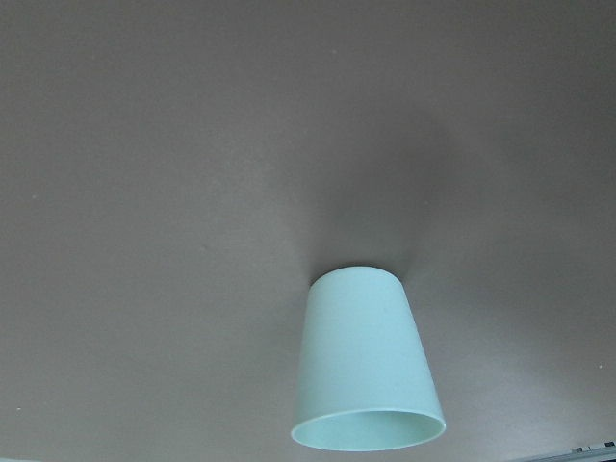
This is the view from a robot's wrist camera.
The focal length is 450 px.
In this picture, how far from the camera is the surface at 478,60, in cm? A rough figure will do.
16 cm
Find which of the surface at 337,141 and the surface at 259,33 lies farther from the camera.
The surface at 337,141
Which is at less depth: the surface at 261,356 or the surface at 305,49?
The surface at 305,49
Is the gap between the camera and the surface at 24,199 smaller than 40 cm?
Yes
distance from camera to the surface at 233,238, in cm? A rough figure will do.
24 cm
